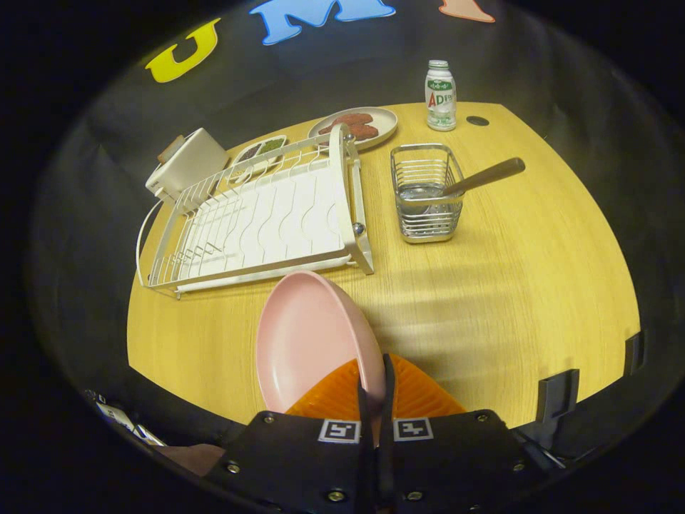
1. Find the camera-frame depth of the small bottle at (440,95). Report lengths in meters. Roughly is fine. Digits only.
0.31
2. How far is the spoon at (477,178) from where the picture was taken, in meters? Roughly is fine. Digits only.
0.17
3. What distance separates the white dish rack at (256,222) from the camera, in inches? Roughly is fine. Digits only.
16
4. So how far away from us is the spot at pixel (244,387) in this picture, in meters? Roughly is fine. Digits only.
0.26
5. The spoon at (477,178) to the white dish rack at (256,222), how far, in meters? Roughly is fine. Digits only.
0.36
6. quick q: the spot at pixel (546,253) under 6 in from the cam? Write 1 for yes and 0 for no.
0
